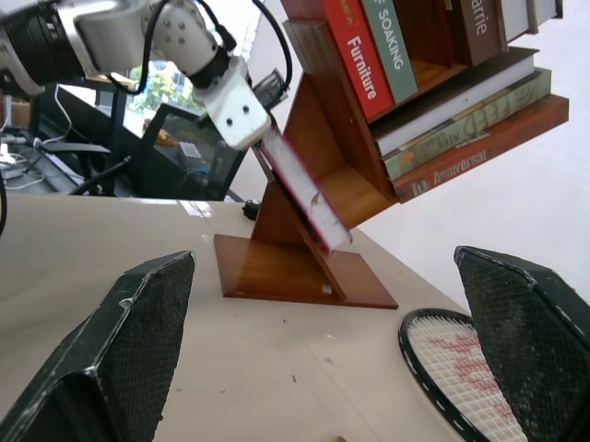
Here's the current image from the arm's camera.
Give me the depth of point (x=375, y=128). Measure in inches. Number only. 17.7
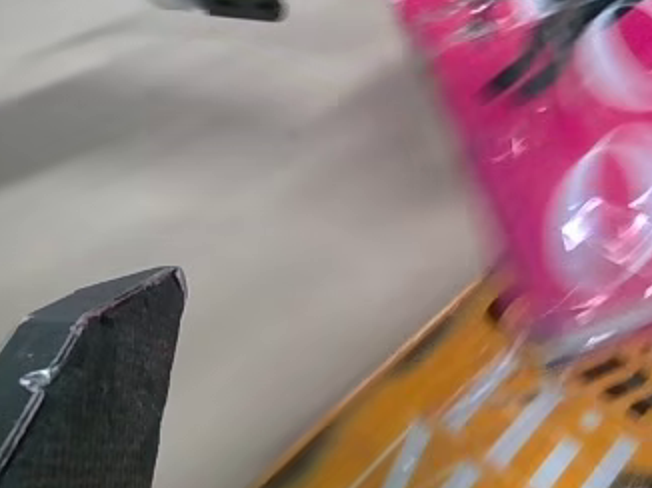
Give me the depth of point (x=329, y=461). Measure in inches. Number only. 9.7
